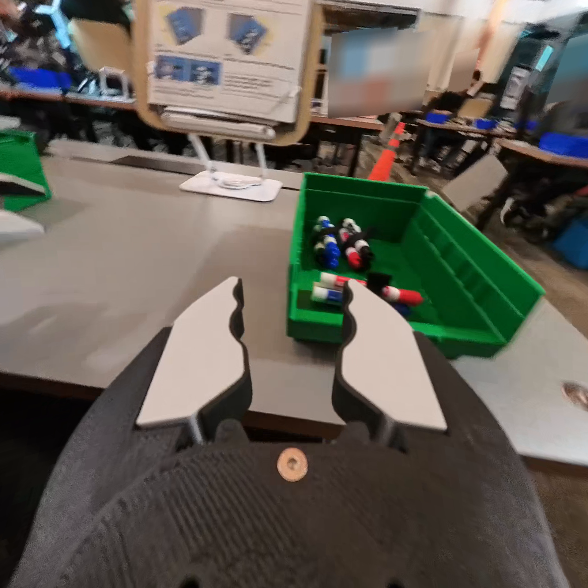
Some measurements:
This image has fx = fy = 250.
Need depth of the spot at pixel [172, 288] from the camera. Give it in cm.
31.3

The spot at pixel [172, 288] and the spot at pixel [420, 425]: distance? Give it in cm.
31.5

Is the distance from the camera to the spot at pixel [420, 425] greater than the distance to the spot at pixel [460, 297]? (Y/N)
N

